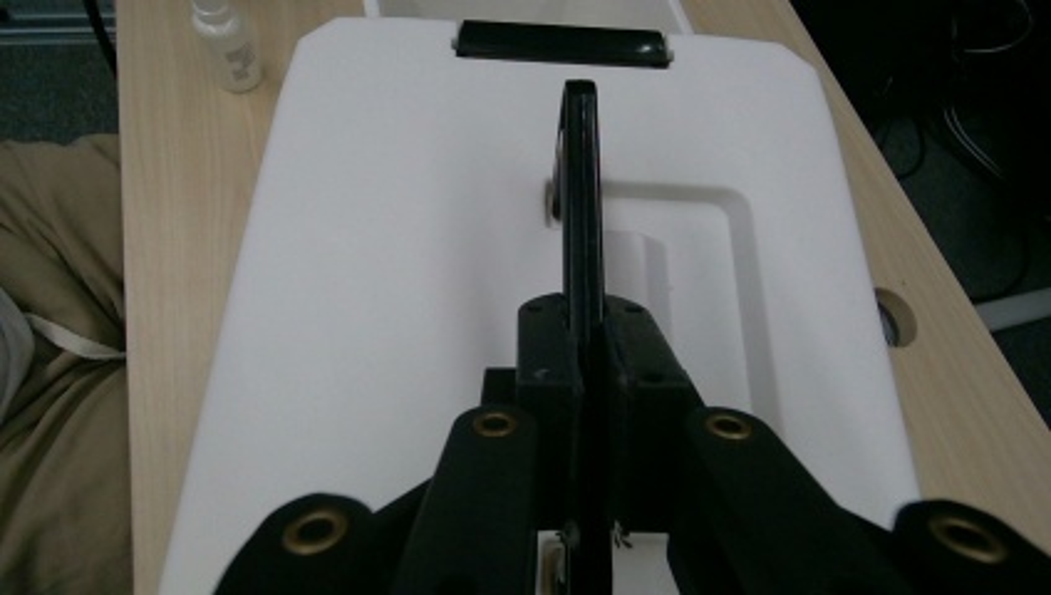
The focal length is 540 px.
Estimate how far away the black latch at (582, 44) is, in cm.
17.5
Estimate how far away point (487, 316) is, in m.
0.138
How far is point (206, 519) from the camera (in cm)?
10.3
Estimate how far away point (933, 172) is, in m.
1.508
